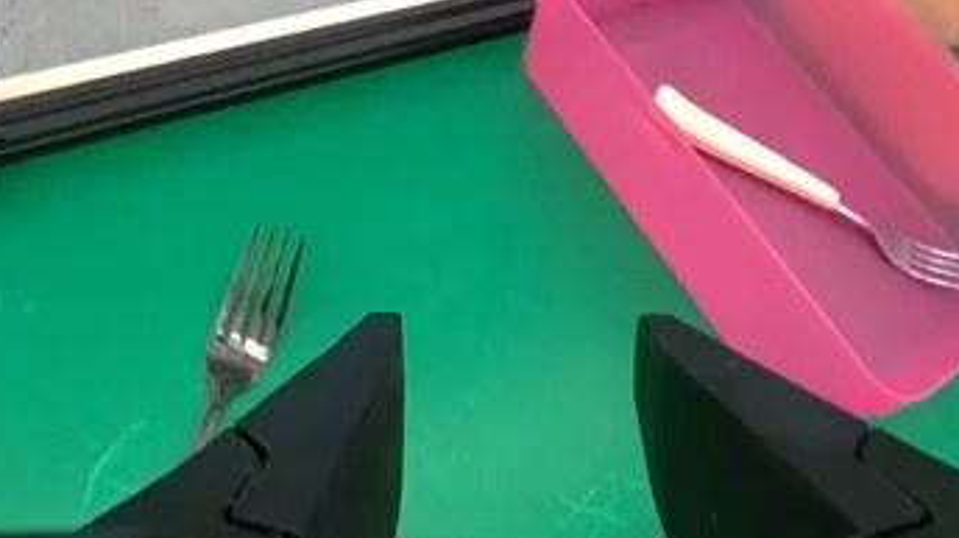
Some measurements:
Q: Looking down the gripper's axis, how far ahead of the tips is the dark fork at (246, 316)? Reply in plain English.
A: Roughly 22.6 cm.
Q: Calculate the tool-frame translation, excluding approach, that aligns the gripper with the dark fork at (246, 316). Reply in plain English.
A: Go 8.8 cm left and 11.2 cm down.
